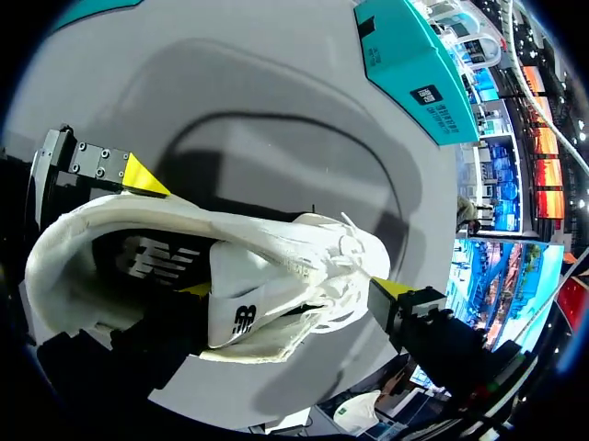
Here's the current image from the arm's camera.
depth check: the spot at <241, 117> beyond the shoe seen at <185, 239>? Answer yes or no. Yes
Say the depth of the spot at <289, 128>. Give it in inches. About 8 in
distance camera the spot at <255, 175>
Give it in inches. About 7 in
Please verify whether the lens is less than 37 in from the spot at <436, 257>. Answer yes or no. Yes
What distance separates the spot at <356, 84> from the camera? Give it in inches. About 10 in
